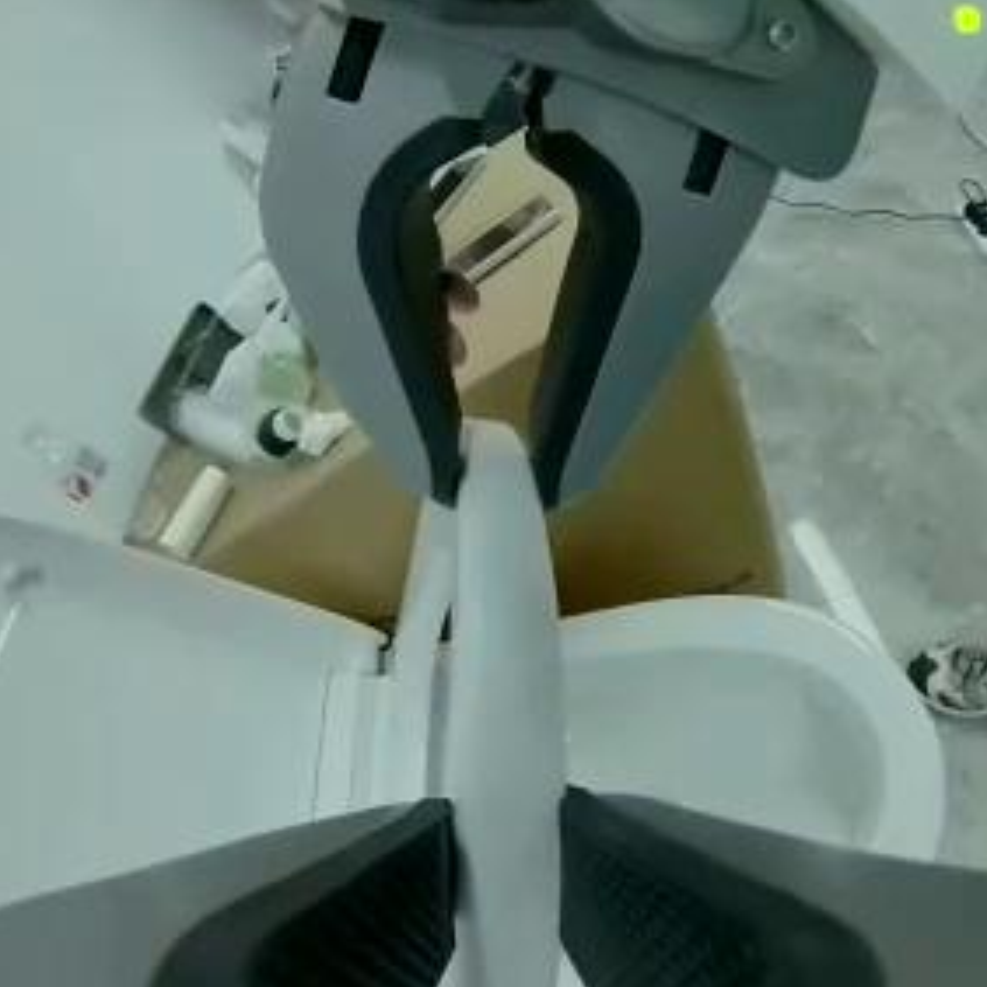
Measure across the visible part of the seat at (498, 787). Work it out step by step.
Actual span ≈ 2.6 cm
Endpoints: (442, 784), (561, 791)
Apparent span = √((561 − 442)² + (791 − 784)²) = 119 px
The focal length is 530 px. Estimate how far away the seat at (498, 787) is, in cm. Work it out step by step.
Distance from the camera = focal length × actual span / apparent span = 530 × 2.6 / 119 = 11.6 cm
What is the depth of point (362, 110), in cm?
7.7
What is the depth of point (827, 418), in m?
0.863
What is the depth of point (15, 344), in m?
0.596
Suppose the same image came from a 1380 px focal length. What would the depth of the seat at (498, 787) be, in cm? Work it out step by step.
Distance from the camera = focal length × actual span / apparent span = 1380 × 2.6 / 119 = 30.2 cm
